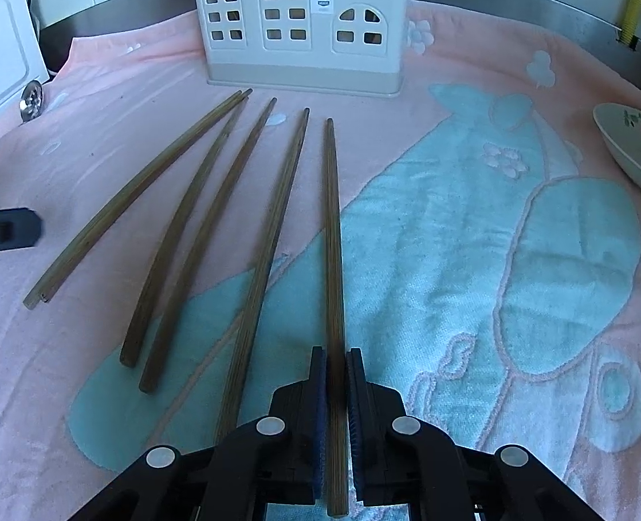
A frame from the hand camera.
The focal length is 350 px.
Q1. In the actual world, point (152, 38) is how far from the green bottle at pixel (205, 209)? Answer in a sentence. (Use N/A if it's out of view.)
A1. N/A

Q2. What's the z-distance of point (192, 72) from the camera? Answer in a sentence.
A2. The depth is 34.1 cm.

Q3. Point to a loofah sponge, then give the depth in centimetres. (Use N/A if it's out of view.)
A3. N/A

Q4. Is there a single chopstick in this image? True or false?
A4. true

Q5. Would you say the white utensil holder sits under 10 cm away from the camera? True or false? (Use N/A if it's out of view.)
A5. false

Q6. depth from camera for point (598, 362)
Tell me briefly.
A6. About 11.9 cm from the camera.

